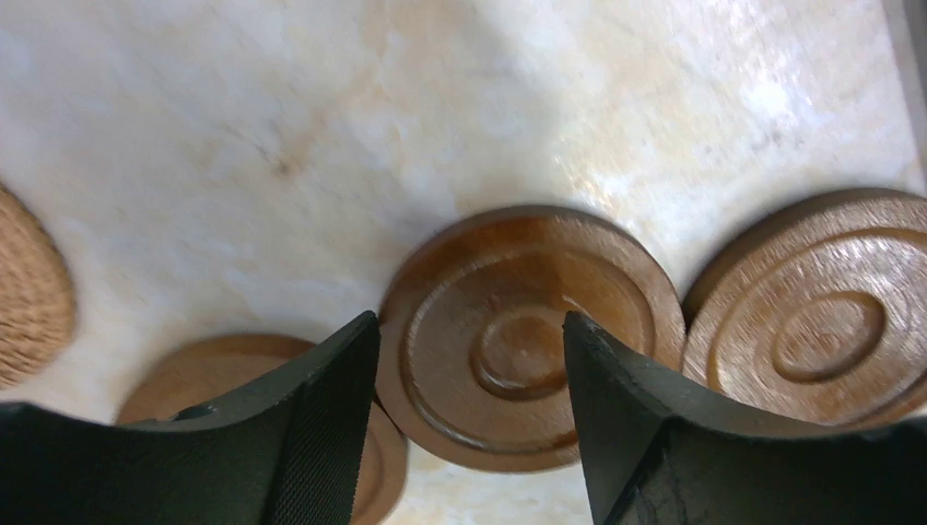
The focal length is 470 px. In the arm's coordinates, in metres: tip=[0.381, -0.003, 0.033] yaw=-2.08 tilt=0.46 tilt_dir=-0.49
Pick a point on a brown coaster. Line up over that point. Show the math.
Brown coaster: pixel (529, 263)
Spot straight below the gripper: (471, 310)
Gap right in the picture ≈ 0.019 m
Gap up in the picture ≈ 0.017 m
Picture right, in the arm's axes = (cos(yaw), sin(yaw)) = (cos(-2.08), sin(-2.08)) = (-0.487, -0.873)
Picture up, in the arm's axes = (-sin(yaw), cos(yaw)) = (0.873, -0.487)
Move = gap right × picture right + gap up × picture up = 0.019 × (-0.487, -0.873) + 0.017 × (0.873, -0.487) = (0.006, -0.025) m
Goal = tip + move = (0.381, -0.003) + (0.006, -0.025) = (0.387, -0.028) m
Distance to move = √(0.006² + (-0.025)²) = 0.026 m
Lined up to begin with (within 0.02 m)? 0.026 ≥ 0.02, so no
